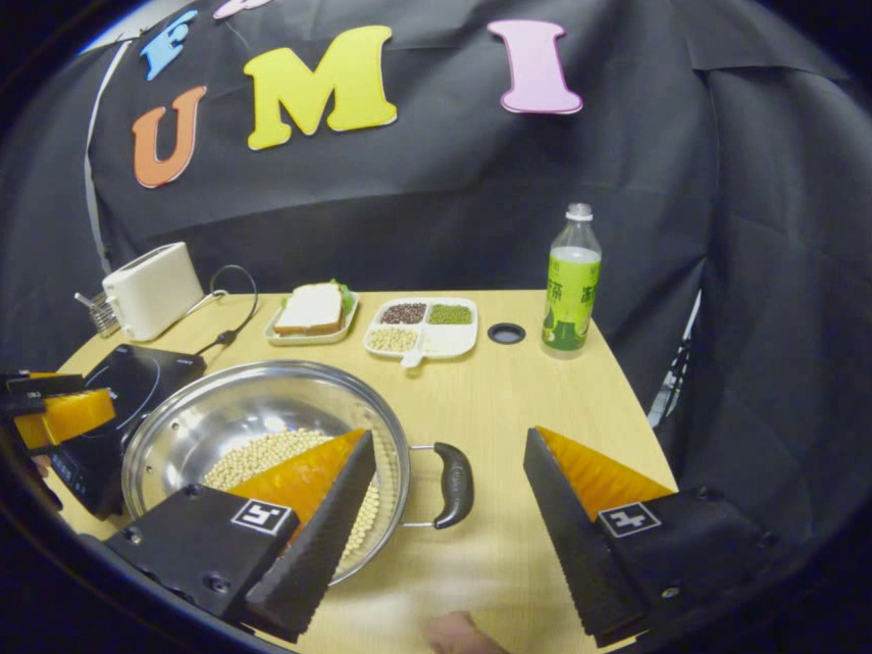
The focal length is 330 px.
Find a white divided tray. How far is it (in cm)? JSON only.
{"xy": [444, 340], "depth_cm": 44.8}
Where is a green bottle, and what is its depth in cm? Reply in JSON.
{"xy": [575, 248], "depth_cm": 35.0}
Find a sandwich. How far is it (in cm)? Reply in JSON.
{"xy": [317, 307], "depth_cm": 51.2}
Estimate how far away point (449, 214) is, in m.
0.67
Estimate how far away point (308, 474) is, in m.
0.10
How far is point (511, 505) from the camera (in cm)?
22.8
